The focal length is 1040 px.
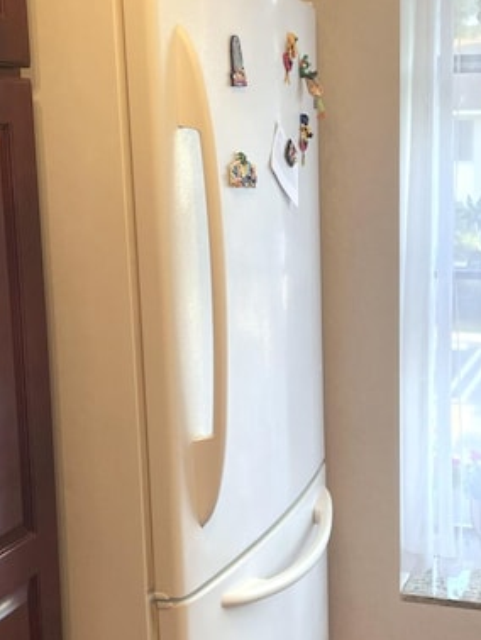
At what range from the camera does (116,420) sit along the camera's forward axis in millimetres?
1631

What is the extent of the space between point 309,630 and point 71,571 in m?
0.68

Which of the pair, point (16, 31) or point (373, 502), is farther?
point (373, 502)

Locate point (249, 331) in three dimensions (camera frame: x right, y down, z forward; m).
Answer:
(0.02, 0.02, 1.80)

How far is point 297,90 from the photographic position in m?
2.03

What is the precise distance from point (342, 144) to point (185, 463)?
0.93 m

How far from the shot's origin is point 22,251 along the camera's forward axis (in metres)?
1.56

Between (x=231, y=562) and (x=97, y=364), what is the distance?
0.43m

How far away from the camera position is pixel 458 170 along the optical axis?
2.22 meters

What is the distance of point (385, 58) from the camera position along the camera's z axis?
220 centimetres

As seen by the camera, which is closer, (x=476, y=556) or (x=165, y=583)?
(x=165, y=583)

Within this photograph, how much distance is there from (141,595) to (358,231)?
3.23 ft

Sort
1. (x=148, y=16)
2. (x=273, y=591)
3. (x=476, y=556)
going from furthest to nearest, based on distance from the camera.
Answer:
(x=476, y=556), (x=273, y=591), (x=148, y=16)

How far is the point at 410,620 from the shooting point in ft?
7.87

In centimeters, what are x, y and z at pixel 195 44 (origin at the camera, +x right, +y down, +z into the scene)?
(-7, -42, 159)

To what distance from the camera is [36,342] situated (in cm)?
160

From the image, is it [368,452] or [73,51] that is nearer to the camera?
[73,51]

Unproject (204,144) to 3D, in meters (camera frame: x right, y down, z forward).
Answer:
(-0.05, -0.27, 1.60)

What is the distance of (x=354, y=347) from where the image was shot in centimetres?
233

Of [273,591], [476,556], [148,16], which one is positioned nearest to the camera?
[148,16]

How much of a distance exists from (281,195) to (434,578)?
3.49ft

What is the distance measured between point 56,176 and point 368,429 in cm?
105

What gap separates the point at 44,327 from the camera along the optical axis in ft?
5.34
